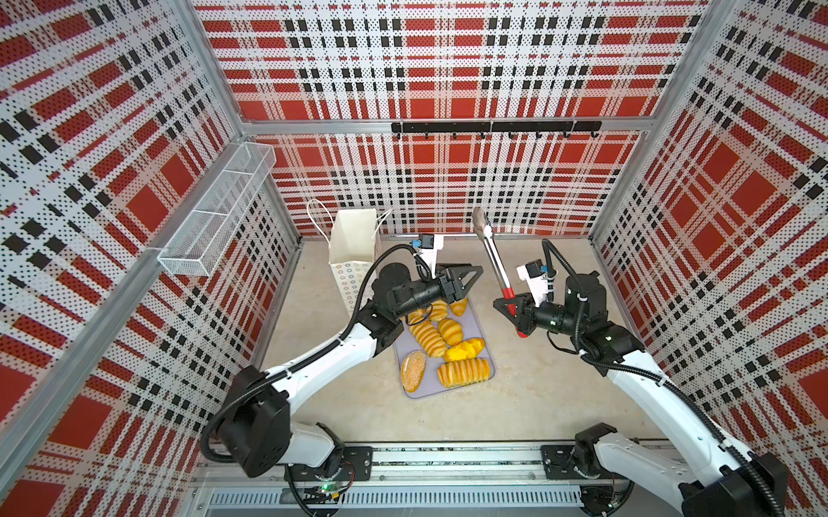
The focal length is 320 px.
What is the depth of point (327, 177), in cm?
107.2
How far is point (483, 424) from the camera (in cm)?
81.4
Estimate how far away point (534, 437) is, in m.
0.79
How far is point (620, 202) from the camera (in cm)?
110.1
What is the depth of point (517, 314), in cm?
68.2
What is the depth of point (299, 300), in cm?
105.3
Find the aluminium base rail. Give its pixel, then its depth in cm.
(542, 477), 74.7 cm
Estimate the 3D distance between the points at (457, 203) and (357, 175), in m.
0.37
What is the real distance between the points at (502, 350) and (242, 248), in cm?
83.1
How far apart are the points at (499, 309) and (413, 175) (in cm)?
59.0
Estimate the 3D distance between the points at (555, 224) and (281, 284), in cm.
106.6
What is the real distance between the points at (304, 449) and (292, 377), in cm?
19.7
